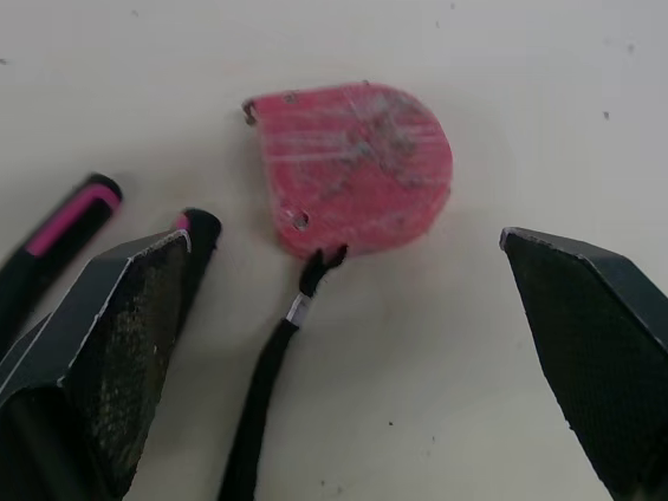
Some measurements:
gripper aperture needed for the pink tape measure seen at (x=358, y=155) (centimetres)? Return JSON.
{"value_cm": 5.5}
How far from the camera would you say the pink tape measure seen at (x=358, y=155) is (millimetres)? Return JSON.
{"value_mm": 137}
